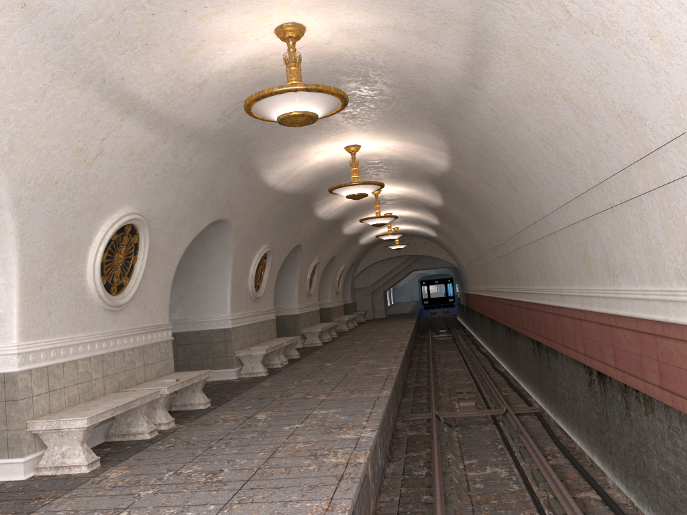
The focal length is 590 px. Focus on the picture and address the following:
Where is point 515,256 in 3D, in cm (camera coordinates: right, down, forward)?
(329, -2, 1137)

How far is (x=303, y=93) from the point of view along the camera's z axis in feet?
17.5

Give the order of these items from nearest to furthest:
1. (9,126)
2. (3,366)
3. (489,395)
(9,126) < (3,366) < (489,395)

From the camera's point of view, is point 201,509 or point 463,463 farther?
point 463,463

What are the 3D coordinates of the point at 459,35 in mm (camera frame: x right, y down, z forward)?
(1017, -1955, 5231)

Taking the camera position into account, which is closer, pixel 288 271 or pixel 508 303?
pixel 508 303

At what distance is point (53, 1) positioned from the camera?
13.7 feet

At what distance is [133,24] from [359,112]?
4216mm

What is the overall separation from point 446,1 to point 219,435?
192 inches

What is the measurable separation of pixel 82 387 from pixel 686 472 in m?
5.82

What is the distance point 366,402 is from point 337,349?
8.05m

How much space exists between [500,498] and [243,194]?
239 inches

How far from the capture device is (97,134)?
5.75m

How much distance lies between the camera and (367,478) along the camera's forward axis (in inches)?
195

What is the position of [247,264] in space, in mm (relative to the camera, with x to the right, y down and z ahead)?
(-1975, 145, 12207)

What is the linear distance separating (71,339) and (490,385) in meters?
9.53

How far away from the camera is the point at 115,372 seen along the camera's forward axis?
7.13 meters

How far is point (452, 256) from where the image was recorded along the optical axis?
28464 mm

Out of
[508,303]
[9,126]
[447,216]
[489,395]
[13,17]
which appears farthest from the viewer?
[447,216]

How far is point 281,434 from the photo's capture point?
6.25m

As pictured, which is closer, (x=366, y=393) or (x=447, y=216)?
(x=366, y=393)

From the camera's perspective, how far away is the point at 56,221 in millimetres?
5840

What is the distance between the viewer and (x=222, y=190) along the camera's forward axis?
922cm
